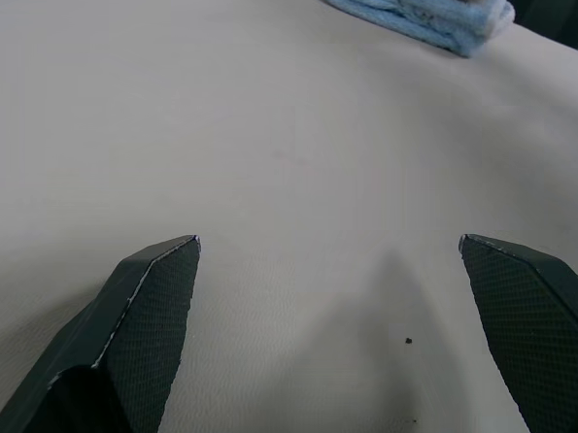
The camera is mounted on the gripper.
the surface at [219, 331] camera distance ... 0.092 m
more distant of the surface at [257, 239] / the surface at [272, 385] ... The surface at [257, 239]
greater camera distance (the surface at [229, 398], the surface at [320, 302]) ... The surface at [320, 302]
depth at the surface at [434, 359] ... 0.097 m
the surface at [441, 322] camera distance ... 0.105 m
